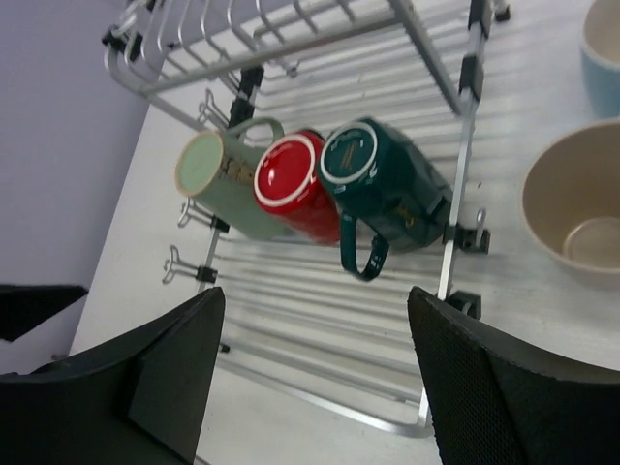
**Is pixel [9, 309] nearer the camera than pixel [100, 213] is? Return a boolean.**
true

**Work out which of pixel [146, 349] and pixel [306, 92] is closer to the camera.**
Pixel [146, 349] is closer to the camera.

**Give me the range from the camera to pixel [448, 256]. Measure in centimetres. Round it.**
Pixel [448, 256] sits about 29 centimeters away.

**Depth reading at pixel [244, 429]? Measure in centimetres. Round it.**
Maybe 45 centimeters.

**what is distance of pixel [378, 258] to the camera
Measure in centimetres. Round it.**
About 33 centimeters from the camera.

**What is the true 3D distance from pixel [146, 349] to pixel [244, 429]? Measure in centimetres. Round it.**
Best guess: 42 centimeters.

